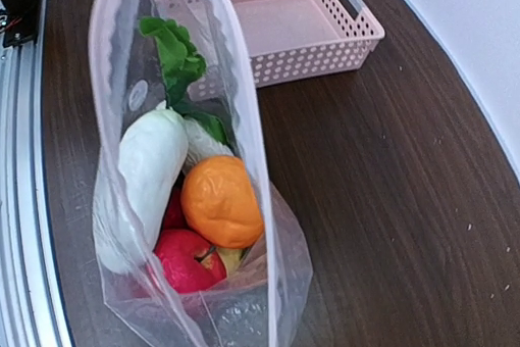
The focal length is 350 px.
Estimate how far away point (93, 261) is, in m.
0.37
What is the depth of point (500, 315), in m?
0.39
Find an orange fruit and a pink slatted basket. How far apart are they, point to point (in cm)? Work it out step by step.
Orange fruit: pixel (218, 199), depth ≈ 26.8 cm
Pink slatted basket: pixel (302, 34), depth ≈ 50.9 cm
Difference across the image ≈ 29.3 cm
Depth difference = 50.9 - 26.8 = 24.1 cm
Distance = sqrt(difference across the image^2 + depth difference^2) = sqrt(29.3^2 + 24.1^2) = 37.9 cm
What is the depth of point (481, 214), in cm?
43.6
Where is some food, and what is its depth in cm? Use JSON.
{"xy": [194, 267], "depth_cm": 26.3}
